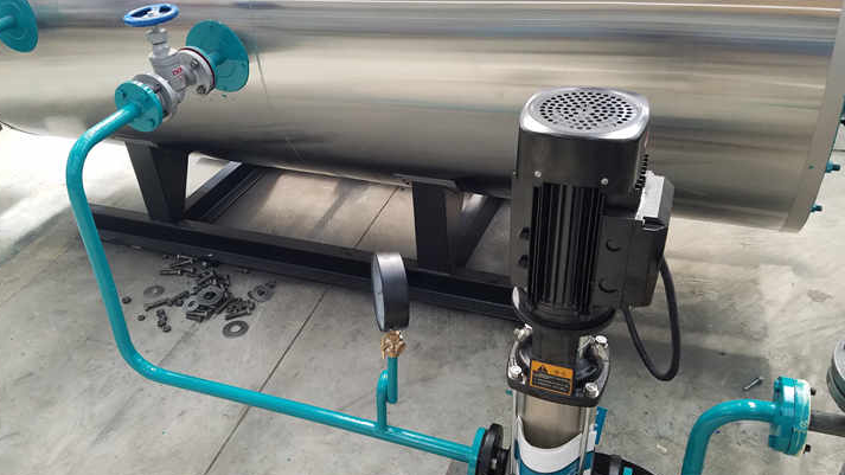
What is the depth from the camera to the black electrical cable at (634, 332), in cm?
106.2
